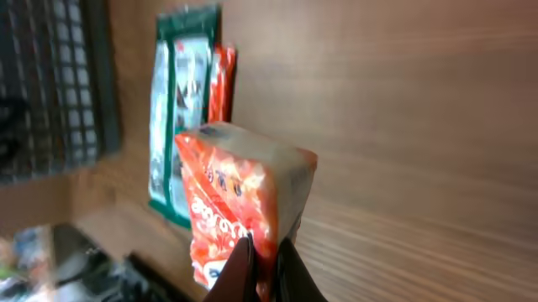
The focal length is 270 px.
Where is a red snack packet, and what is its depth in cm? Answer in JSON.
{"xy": [249, 173], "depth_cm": 8.0}
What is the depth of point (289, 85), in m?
0.27
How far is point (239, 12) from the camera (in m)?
0.30
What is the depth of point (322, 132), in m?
0.25
